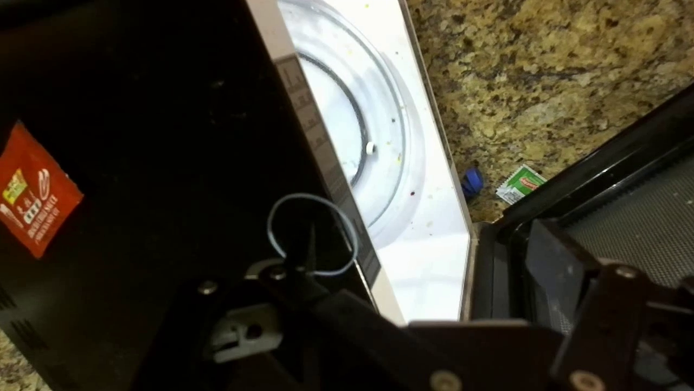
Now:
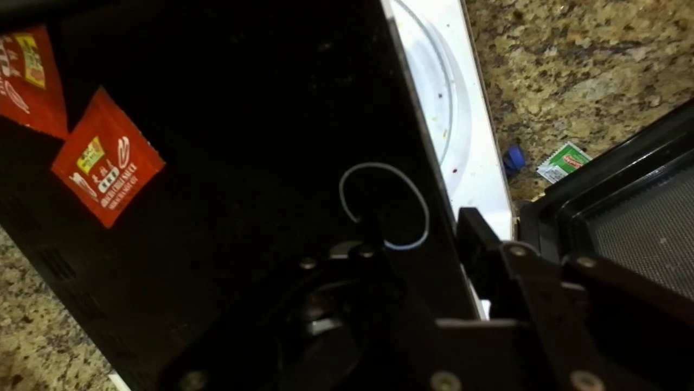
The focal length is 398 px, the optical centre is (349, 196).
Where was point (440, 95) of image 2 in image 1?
[393, 120]
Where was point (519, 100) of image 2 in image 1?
[474, 124]
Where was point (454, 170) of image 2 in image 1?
[412, 193]
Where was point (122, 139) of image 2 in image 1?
[42, 171]
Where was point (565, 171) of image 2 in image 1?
[522, 193]
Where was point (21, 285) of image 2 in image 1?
out of view
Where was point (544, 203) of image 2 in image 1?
[502, 225]
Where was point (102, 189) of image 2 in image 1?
[27, 220]
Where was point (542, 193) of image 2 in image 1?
[501, 215]
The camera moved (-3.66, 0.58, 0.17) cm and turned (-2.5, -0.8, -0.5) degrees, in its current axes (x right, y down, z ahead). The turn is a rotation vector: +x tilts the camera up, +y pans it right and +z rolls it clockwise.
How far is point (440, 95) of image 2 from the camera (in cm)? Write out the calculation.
Same point in image 1: (393, 120)
Lens distortion: small
Without the rotation = (393, 120) rotated by (2.5, 0.8, 0.5) degrees = (400, 102)
Shift in x = 400 - 440 = -40 px
Pixels from centre = 400 - 349 = 51 px
Depth = (focal length * move right - pixels from centre * move ahead) / shift = (398 * (-3.66) - 51 * 0.17) / (-40) = (-1456.68 - 8.67) / (-40) = -1465.35 / (-40) = 36.6 cm
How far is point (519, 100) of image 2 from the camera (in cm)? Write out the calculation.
Same point in image 1: (474, 124)
Lens distortion: small
Without the rotation = (474, 124) rotated by (2.5, 0.8, 0.5) degrees = (482, 107)
Shift in x = 482 - 519 = -37 px
Pixels from centre = 482 - 349 = 133 px
Depth = (focal length * move right - pixels from centre * move ahead) / shift = (398 * (-3.66) - 133 * 0.17) / (-37) = (-1456.68 - 22.61) / (-37) = -1479.29 / (-37) = 40.0 cm
